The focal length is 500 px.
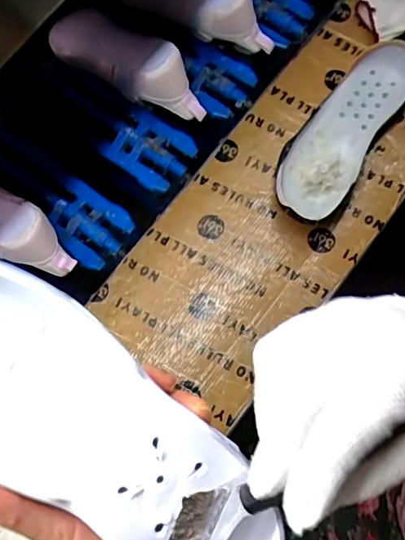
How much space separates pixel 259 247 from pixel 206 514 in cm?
40.4

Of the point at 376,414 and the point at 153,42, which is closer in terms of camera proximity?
the point at 376,414

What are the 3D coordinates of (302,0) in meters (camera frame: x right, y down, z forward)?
(0.142, -0.382, 0.725)

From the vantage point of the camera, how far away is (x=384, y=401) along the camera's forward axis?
200 mm

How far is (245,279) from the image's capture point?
0.620m

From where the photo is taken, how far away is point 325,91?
0.658m

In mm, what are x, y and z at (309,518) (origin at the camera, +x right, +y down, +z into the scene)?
(46, 108, 213)

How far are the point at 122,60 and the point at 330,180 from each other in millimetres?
299

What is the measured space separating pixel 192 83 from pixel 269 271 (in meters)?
0.303

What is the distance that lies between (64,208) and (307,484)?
55.2 centimetres

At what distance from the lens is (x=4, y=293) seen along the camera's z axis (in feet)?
0.798

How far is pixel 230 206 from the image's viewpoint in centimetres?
64.4

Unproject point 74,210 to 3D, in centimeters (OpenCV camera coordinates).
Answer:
(-17.2, -8.0, 68.2)

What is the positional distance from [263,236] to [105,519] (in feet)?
1.437

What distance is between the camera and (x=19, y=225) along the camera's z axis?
23.55 inches

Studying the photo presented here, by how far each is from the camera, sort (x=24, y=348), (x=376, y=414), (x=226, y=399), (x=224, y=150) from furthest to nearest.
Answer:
1. (x=224, y=150)
2. (x=226, y=399)
3. (x=24, y=348)
4. (x=376, y=414)

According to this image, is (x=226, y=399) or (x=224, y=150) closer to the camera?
(x=226, y=399)

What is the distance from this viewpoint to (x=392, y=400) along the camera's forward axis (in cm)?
19.9

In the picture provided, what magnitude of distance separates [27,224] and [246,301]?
27.5cm

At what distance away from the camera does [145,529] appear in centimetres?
25.7

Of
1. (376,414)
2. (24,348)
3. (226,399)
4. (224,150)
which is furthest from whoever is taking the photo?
(224,150)

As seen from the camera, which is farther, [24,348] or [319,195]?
[319,195]

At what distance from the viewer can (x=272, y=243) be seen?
62.8cm
